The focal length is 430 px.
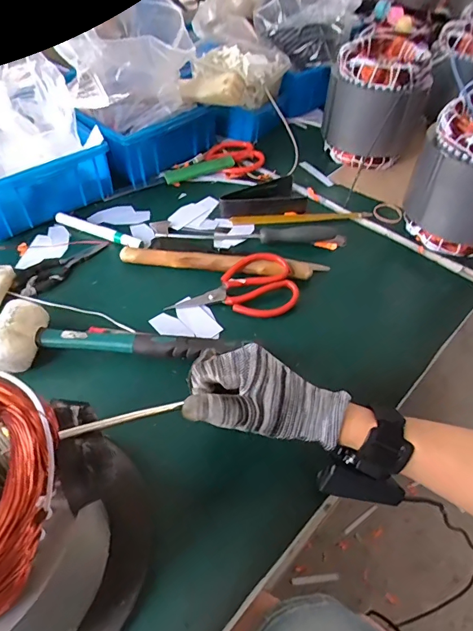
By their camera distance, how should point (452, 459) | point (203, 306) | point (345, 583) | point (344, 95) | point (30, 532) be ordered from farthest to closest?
point (345, 583) > point (344, 95) > point (203, 306) > point (452, 459) > point (30, 532)

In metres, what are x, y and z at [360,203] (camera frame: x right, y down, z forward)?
(0.188, -0.170, 0.649)

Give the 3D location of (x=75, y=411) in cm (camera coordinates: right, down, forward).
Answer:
(-10.5, 6.2, 27.7)

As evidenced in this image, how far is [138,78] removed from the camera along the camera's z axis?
23.68 inches

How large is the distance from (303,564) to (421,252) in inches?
30.33

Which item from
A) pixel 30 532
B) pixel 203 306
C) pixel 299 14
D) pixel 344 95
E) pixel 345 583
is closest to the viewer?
pixel 30 532

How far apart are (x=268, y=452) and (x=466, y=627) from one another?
0.86m

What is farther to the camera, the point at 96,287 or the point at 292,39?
the point at 292,39

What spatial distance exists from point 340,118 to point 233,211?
0.810 ft

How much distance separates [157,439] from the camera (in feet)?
1.35

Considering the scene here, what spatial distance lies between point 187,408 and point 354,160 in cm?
56.9

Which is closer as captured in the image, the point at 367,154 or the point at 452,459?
the point at 452,459

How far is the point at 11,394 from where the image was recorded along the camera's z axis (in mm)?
245

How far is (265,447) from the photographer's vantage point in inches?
15.90

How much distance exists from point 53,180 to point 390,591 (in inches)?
42.47

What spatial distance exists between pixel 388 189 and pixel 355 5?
0.35 meters

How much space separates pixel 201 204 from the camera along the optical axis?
0.66 metres

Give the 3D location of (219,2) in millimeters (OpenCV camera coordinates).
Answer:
(-36, -658, 898)

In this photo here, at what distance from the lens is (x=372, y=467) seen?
355mm

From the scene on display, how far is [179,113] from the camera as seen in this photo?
0.66 meters

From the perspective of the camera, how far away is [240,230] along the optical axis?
623 mm

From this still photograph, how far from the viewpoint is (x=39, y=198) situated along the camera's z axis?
23.38 inches
